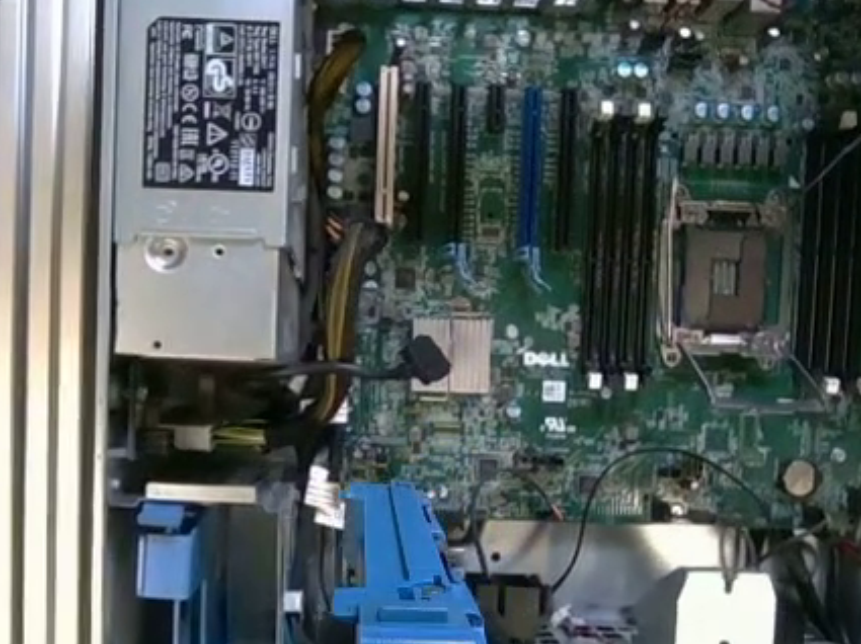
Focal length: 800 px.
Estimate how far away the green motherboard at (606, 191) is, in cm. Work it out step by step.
True size ≈ 29.1 cm
Endpoints: (598, 519), (611, 10)
Size in pixels = √((611 - 598)² + (519 - 10)²) = 509 px
Depth = focal length × true size / size in pixels = 800 × 29.1 / 509 = 45.7 cm
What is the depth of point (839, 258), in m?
0.457
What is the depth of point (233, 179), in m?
0.306
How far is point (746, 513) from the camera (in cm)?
46.8
